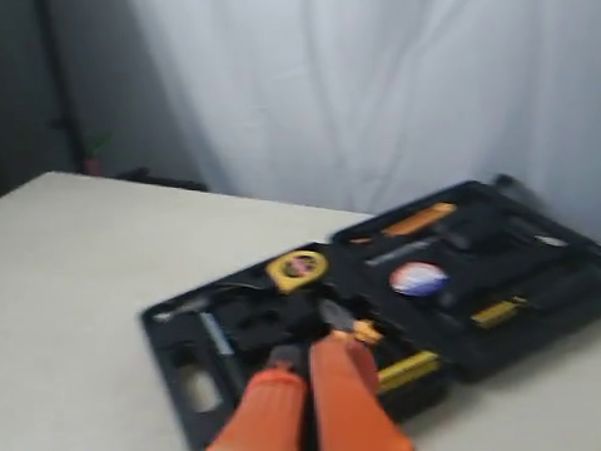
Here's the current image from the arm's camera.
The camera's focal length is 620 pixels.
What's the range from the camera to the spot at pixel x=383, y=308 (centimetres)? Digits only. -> 57.5
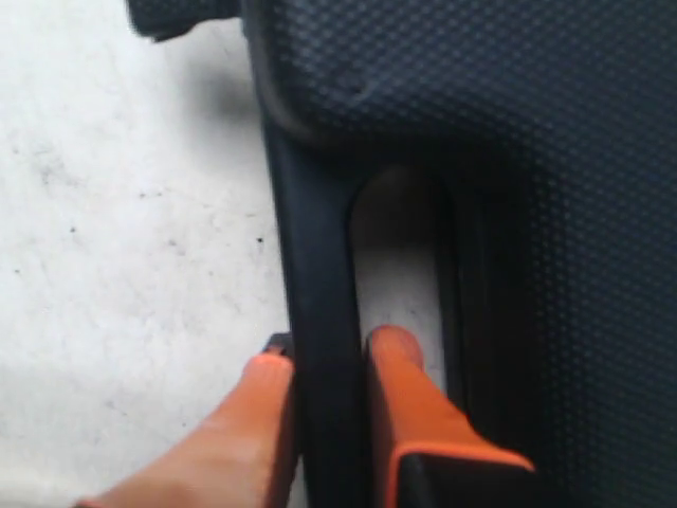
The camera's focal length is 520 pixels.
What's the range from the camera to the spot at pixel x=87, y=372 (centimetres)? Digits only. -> 14.1
